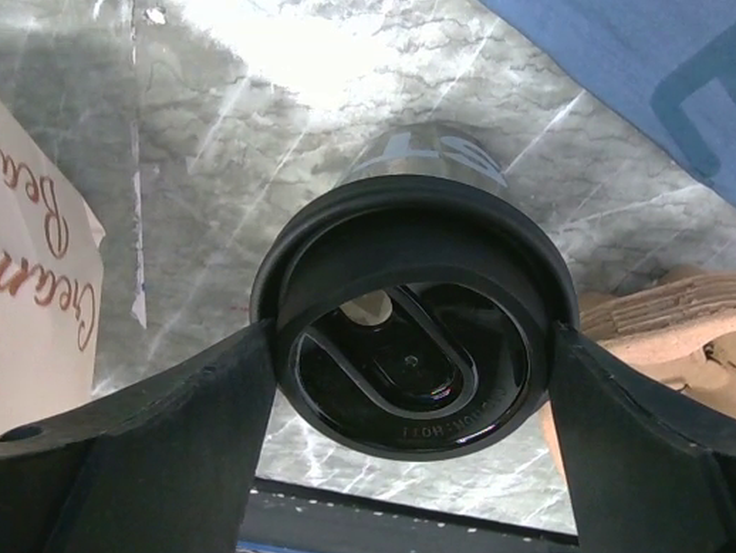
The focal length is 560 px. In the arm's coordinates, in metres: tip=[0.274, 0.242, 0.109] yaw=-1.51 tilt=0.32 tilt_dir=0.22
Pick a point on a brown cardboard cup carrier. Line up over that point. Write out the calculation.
Brown cardboard cup carrier: at (726, 323)
Where the gripper would land: (410, 336)
Error right in the picture: about 0.102 m
Error up in the picture: about -0.019 m (measured parallel to the ground, though from here the point appears above the landing spot)
Picture right, in the arm's axes = (cos(yaw), sin(yaw)) = (cos(-1.51), sin(-1.51)) = (0.061, -0.998)
Picture up, in the arm's axes = (-sin(yaw), cos(yaw)) = (0.998, 0.061)
Move = error right * picture right + error up * picture up = 0.102 * (0.061, -0.998) + (-0.019) * (0.998, 0.061) = (-0.013, -0.103) m
Target = tip + move = (0.274, 0.242) + (-0.013, -0.103) = (0.261, 0.139) m
Distance to move = sqrt((-0.013)^2 + (-0.103)^2) = 0.104 m
Already lined up (within 0.02 m)? 0.104 >= 0.02, so no
